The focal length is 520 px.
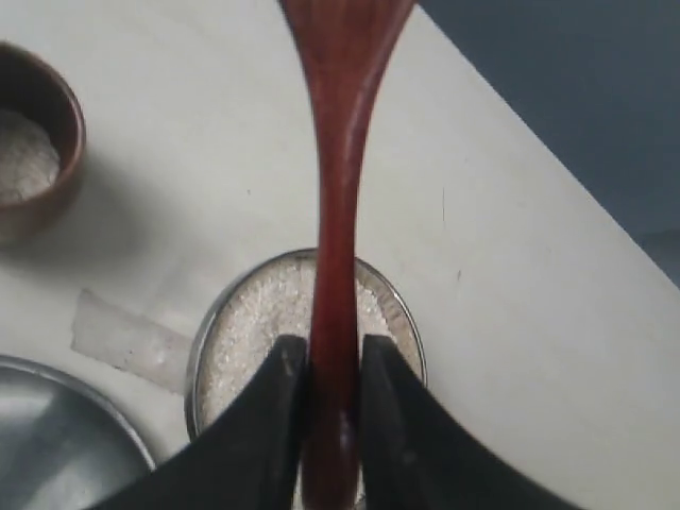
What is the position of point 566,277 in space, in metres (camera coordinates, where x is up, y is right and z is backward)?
(-0.042, 0.216, -0.498)

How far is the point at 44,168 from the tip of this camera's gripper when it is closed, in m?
0.202

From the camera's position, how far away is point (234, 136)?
1.112ft

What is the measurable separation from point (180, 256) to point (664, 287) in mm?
535

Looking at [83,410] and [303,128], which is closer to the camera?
[83,410]

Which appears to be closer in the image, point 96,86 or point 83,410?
point 83,410

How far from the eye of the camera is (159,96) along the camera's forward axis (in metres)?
0.317

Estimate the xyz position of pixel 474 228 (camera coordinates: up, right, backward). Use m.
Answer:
(0.004, 0.115, -0.443)

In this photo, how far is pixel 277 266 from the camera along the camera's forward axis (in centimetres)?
27.3

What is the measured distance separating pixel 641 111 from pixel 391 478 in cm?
81.9

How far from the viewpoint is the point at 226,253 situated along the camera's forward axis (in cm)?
32.3

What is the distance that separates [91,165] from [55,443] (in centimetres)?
14.4

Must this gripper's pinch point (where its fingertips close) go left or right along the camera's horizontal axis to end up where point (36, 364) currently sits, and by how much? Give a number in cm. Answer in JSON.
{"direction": "left", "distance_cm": 14.5}

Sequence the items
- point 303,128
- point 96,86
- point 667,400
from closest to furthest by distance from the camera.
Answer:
point 96,86
point 303,128
point 667,400

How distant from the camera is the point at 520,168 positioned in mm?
489

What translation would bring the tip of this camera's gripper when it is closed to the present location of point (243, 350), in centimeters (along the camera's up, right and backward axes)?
(-2.5, -4.5, -13.5)

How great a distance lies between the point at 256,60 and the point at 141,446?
247 millimetres

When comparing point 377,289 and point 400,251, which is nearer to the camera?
point 377,289

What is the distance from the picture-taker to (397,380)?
94 mm

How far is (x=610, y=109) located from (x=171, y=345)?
716 millimetres

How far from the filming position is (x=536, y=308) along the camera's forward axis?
1.533 ft

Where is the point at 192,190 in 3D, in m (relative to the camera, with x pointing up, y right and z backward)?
(0.026, -0.088, -0.318)

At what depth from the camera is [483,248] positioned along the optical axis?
1.462ft

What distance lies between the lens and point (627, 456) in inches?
19.51

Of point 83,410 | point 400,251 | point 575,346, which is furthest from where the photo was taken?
point 575,346

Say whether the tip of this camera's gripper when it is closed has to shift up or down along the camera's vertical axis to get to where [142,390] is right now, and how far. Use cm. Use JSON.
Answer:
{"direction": "down", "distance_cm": 5.3}

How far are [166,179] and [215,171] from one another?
3.1 centimetres
